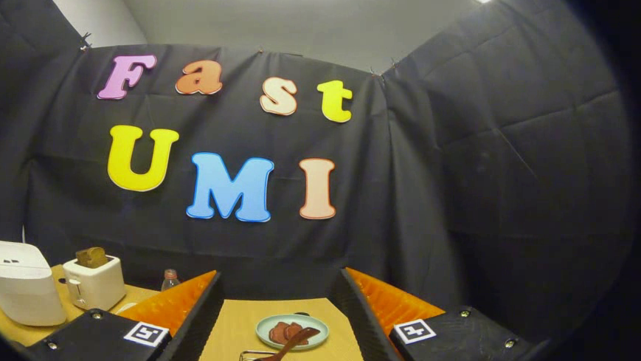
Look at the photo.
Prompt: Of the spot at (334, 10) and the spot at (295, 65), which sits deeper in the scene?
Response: The spot at (334, 10)

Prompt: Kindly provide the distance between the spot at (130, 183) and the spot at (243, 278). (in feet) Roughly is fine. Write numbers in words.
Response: Two feet

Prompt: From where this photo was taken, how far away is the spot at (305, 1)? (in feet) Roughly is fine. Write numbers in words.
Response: Five feet

